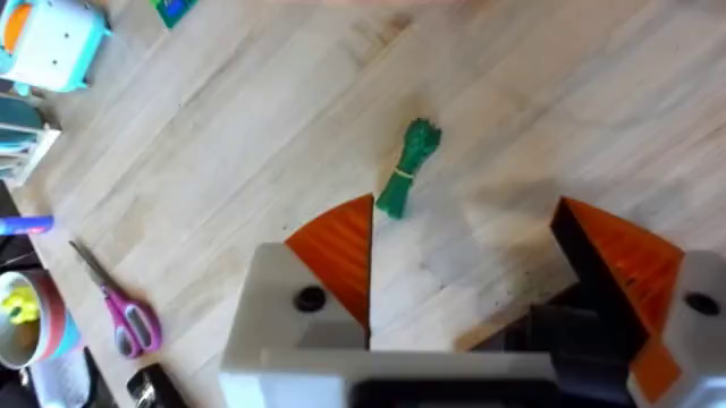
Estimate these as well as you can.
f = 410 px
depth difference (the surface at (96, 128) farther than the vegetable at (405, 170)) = 22.0 cm
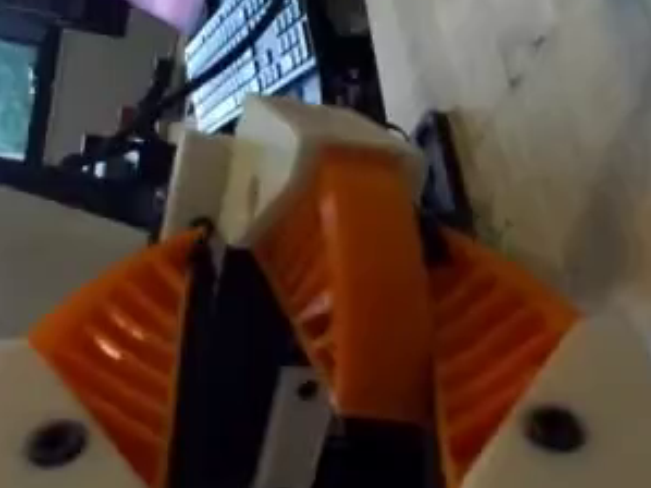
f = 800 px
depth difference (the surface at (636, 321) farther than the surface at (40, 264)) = 6.8 cm
